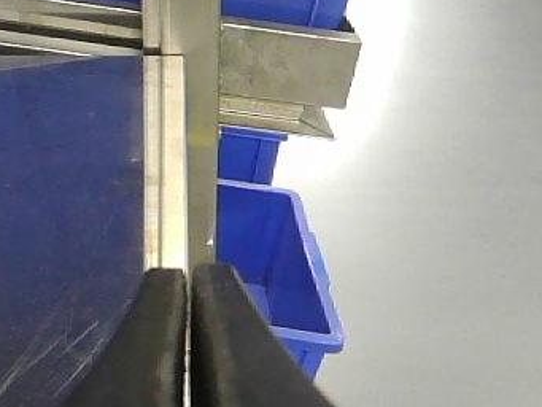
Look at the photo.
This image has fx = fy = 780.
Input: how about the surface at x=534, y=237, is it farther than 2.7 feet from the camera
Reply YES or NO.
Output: YES
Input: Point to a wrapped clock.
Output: not in this picture
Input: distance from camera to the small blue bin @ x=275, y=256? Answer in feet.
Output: 4 feet
